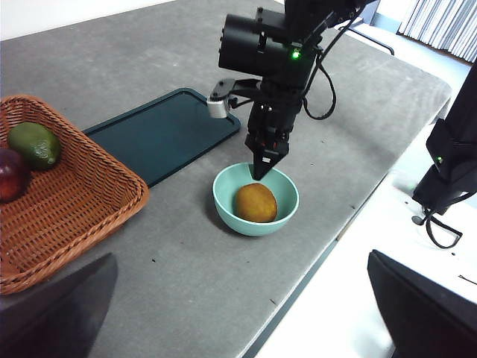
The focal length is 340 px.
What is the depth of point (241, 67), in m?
0.395
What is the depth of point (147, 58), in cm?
76.2
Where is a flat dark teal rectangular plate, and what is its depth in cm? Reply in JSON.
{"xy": [163, 130], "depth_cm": 60.0}
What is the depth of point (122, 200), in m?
0.448
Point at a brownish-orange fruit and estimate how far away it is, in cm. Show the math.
Position in the image: (255, 201)
Edge pixels: (235, 202), (276, 202)
Apparent span = 276 - 235 = 41 px
Actual span ~ 5.8 cm
Distance = focal length * actual span / apparent span = 340 * 5.8 / 41 = 48.1 cm
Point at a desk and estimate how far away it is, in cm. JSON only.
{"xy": [186, 299], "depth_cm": 40.3}
